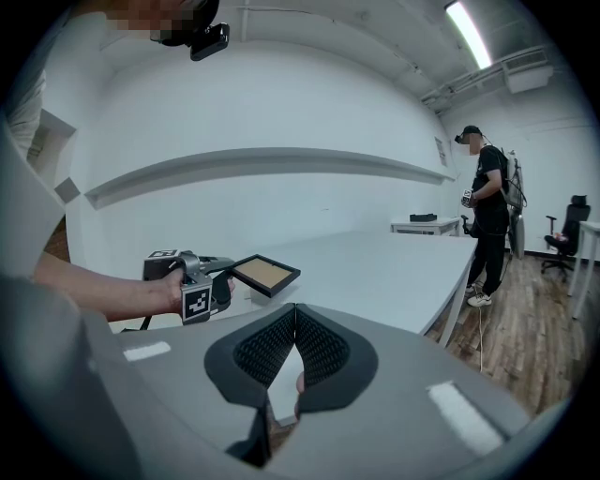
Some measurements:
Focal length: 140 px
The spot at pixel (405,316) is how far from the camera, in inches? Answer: 7.5 inches.
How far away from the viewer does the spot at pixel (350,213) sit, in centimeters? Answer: 127.4 centimeters.
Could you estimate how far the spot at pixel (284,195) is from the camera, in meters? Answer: 1.094 meters.
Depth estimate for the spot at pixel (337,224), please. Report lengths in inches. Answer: 48.8 inches.
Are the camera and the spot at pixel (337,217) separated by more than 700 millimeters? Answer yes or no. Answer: Yes.
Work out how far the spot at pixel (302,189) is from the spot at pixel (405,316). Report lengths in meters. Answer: 1.091 meters.
